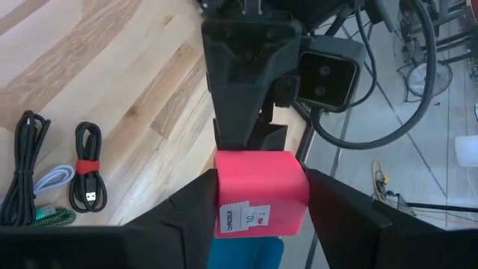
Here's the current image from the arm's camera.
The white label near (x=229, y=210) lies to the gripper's left.
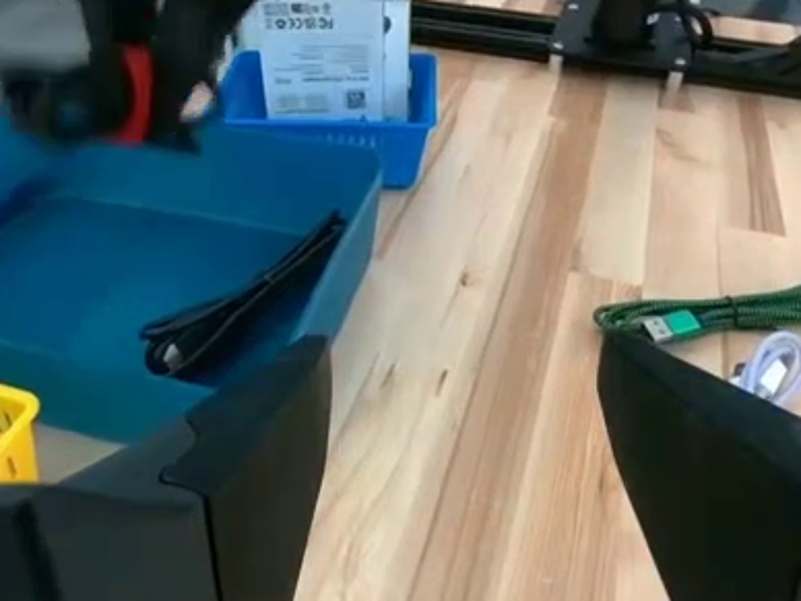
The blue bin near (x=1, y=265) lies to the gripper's left.
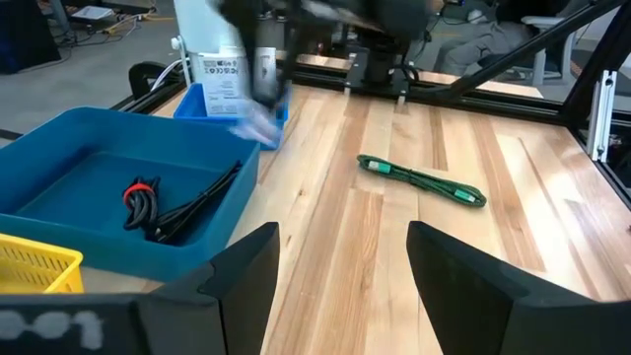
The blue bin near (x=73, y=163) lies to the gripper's left.
